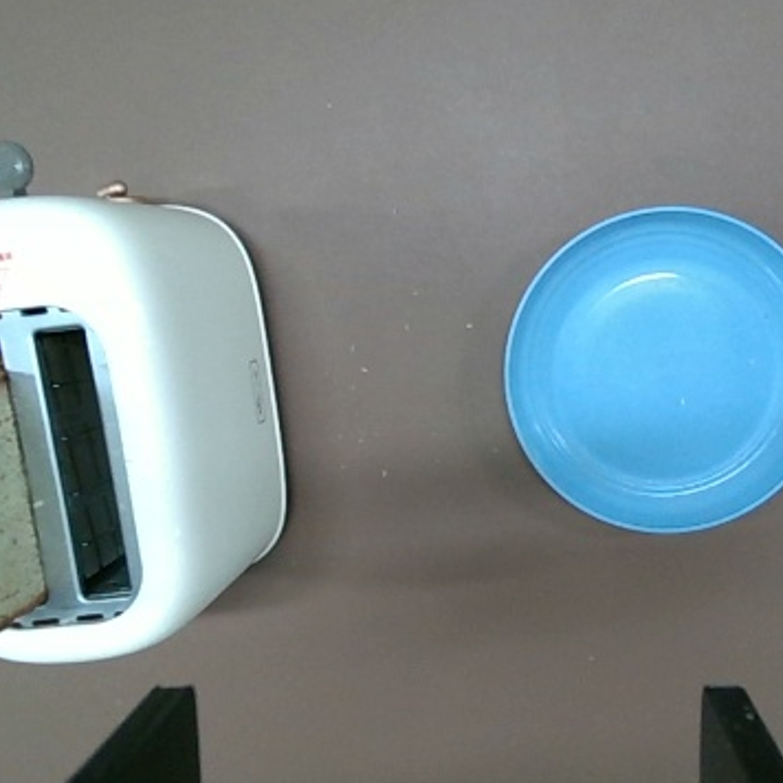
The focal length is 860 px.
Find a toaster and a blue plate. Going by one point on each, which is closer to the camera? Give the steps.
Toaster: at (115, 304), depth ≈ 38.5 cm
Blue plate: at (667, 361), depth ≈ 53.3 cm
Comparison: 38.5 < 53.3
Closer: toaster
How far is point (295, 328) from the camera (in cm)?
54.5
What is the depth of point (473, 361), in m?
0.544
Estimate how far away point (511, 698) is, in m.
0.573
